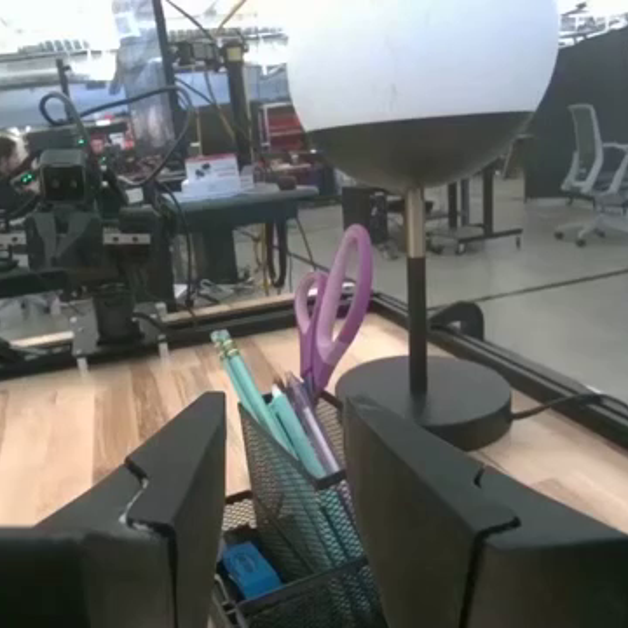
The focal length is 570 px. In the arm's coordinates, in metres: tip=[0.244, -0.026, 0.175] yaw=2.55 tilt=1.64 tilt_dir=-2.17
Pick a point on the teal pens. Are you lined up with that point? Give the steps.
Teal pens: pixel (266, 410)
Where the gripper would land, going straight down: below the picture
Offset right in the picture ~ 0.002 m
Offset up in the picture ~ 0.201 m
Picture right, in the arm's axes = (cos(yaw), sin(yaw)) = (cos(2.55), sin(2.55)) = (-0.830, 0.558)
Picture up, in the arm's axes = (-sin(yaw), cos(yaw)) = (-0.558, -0.830)
Move = offset right * picture right + offset up * picture up = 0.002 * (-0.830, 0.558) + 0.201 * (-0.558, -0.830) = (-0.114, -0.166) m
New position = tip + move = (0.244, -0.026) + (-0.114, -0.166) = (0.130, -0.192) m
Length of the move = sqrt((-0.114)**2 + (-0.166)**2) = 0.201 m
Lined up (within 0.02 m)? 0.201 >= 0.02, so no
